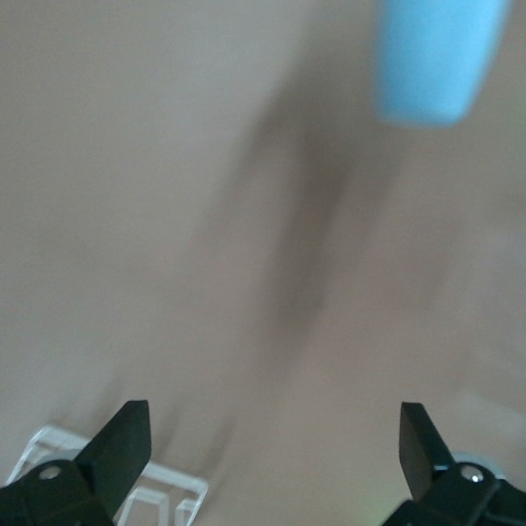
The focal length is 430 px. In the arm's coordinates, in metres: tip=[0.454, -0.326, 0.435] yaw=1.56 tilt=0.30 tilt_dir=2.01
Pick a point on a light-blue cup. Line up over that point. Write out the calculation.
Light-blue cup: pixel (437, 44)
Where the gripper would land: (209, 327)
Gap right in the image ≈ 0.150 m
Gap up in the image ≈ 0.234 m
Image right, in the arm's axes = (cos(yaw), sin(yaw)) = (cos(1.56), sin(1.56)) = (0.011, 1.000)
Image up, in the arm's axes = (-sin(yaw), cos(yaw)) = (-1.000, 0.011)
Move = gap right * image right + gap up * image up = 0.150 * (0.011, 1.000) + 0.234 * (-1.000, 0.011) = (-0.232, 0.153) m
Target = tip + move = (0.454, -0.326) + (-0.232, 0.153) = (0.222, -0.173) m
Distance to move = sqrt((-0.232)^2 + 0.153^2) = 0.278 m
Lined up to begin with (within 0.02 m)? 0.278 >= 0.02, so no
